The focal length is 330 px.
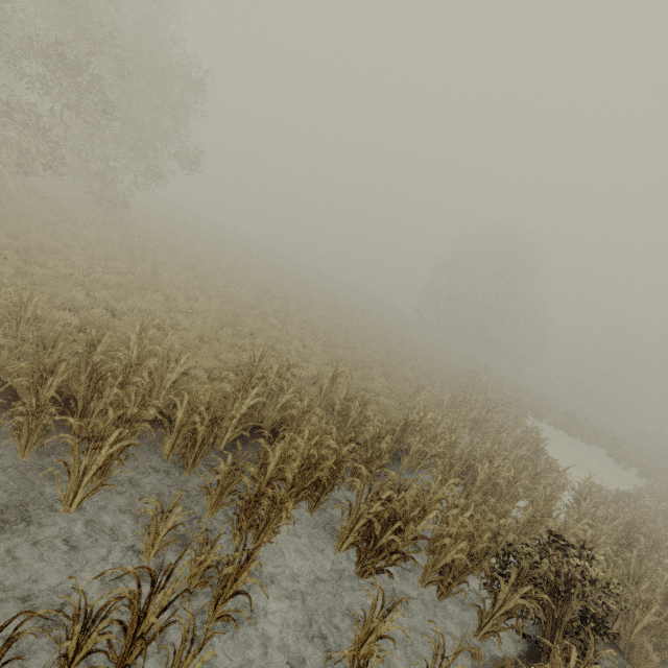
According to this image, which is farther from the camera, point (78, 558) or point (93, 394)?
point (93, 394)

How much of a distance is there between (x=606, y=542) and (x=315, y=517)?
8.49m

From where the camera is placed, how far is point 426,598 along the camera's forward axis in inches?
252

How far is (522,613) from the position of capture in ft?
22.9

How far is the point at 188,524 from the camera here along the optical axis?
550 cm

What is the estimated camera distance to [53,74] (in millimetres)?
12414

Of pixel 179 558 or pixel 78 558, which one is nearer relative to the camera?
pixel 179 558

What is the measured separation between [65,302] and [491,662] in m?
12.2

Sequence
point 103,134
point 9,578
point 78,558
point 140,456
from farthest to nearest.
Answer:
point 103,134 > point 140,456 > point 78,558 > point 9,578

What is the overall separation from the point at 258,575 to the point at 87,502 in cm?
285

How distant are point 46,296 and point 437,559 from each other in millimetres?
10916

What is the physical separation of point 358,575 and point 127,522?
402 cm

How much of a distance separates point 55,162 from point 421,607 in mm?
21194

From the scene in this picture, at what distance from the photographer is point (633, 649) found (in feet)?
23.2

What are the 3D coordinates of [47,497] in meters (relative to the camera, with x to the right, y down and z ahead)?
(-4.17, 2.37, 4.86)

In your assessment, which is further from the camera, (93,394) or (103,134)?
(103,134)

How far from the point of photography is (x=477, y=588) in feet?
23.9

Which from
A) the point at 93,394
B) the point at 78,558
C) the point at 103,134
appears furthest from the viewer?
the point at 103,134

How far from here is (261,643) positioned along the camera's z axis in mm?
4488
